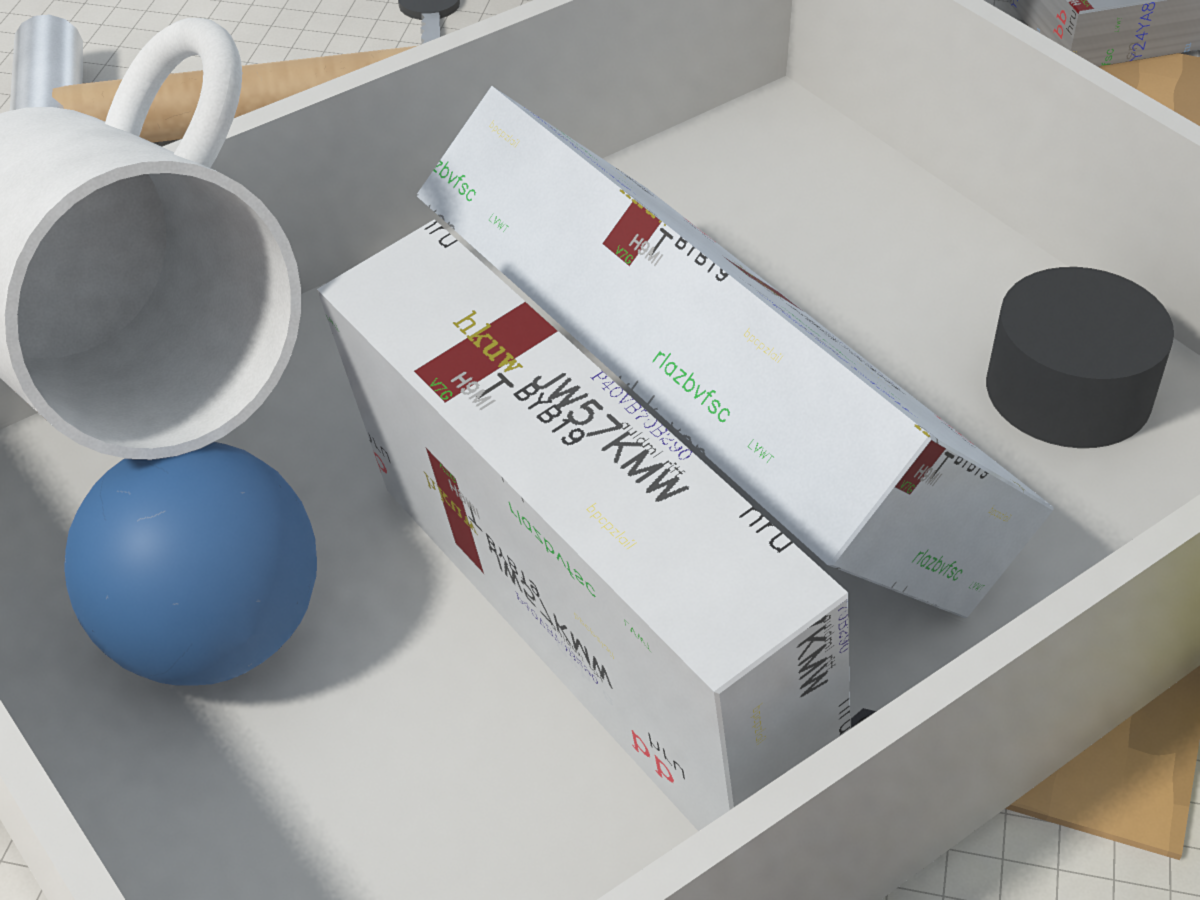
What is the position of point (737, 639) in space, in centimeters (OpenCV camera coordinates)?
(3.0, 4.2, 38.2)

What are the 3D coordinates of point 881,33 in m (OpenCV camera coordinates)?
(0.103, -0.153, 0.638)

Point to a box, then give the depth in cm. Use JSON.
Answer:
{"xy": [735, 364], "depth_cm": 45.6}

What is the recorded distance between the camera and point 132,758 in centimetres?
46.8

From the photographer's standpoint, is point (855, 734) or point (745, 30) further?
point (745, 30)

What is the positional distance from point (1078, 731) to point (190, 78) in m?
0.408

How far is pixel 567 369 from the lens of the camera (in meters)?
0.440

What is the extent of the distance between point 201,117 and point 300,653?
5.96 inches

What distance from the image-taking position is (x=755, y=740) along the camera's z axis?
1.313 feet

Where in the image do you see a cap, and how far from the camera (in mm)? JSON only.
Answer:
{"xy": [1078, 356], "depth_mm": 534}

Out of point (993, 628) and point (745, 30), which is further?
point (745, 30)

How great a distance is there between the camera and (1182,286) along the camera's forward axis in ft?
1.875

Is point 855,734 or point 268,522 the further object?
point 268,522

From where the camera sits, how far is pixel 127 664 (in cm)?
45.8

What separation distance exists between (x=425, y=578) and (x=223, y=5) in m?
0.345

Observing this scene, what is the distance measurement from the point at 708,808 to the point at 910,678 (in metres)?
0.085

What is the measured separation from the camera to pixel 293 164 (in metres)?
0.568

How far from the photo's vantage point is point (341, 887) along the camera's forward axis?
0.440 metres

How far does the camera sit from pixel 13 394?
55.2 cm
